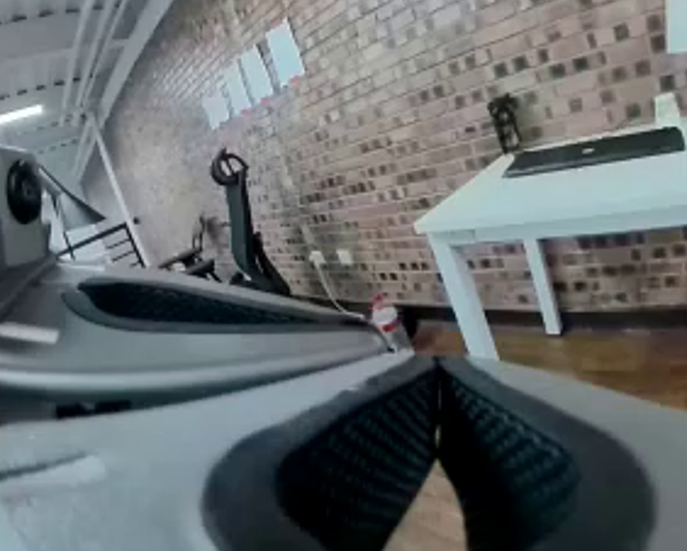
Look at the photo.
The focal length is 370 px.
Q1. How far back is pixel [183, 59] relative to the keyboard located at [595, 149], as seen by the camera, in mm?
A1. 1736 millimetres.

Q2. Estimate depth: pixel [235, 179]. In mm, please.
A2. 1629 millimetres.

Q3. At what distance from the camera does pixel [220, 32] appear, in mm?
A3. 1967 millimetres.

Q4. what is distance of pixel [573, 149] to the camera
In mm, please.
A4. 749 millimetres.

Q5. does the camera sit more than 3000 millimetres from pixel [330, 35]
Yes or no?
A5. No.

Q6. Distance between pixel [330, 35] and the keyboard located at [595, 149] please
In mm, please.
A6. 1259 millimetres.

